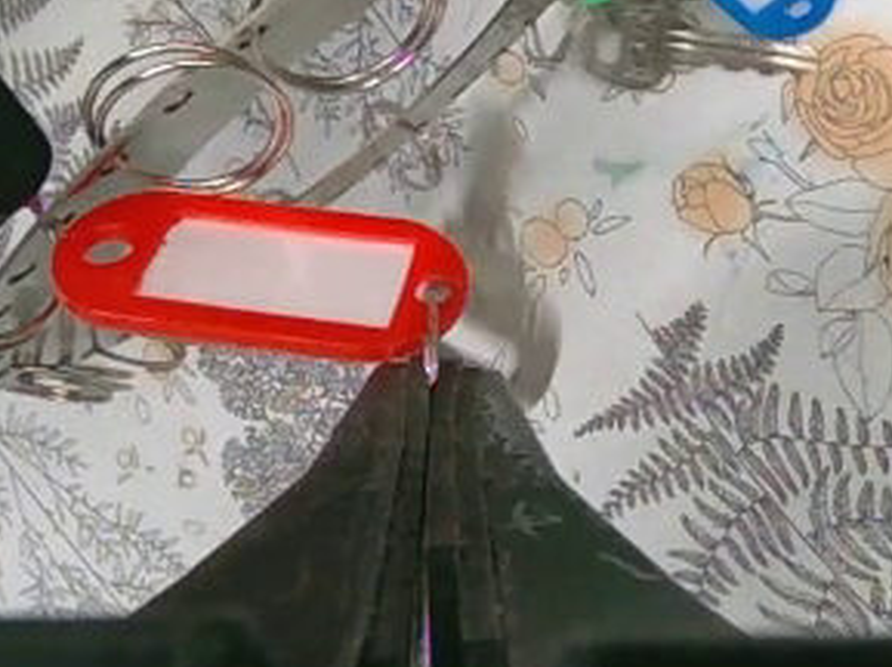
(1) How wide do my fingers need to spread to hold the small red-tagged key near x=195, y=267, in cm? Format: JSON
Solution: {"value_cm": 1.7}
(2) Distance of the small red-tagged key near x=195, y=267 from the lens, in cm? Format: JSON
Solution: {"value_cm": 15.1}
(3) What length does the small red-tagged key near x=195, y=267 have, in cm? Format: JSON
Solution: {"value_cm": 4.8}
